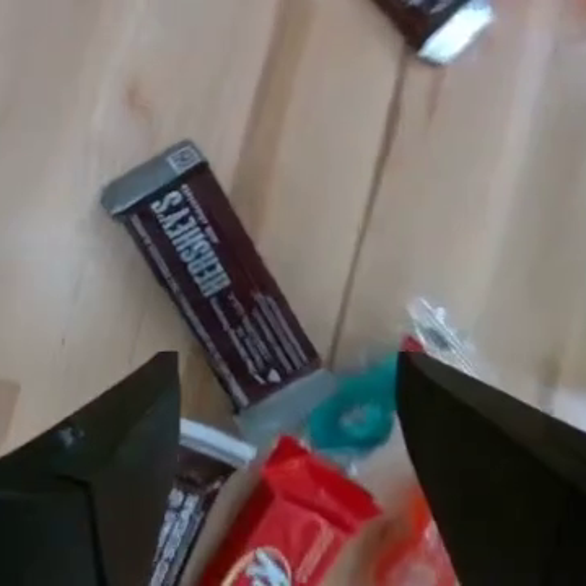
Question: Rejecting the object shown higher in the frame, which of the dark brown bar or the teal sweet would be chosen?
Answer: the teal sweet

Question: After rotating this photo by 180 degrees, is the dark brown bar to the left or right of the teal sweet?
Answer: right

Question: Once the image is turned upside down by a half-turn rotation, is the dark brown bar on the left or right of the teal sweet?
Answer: right

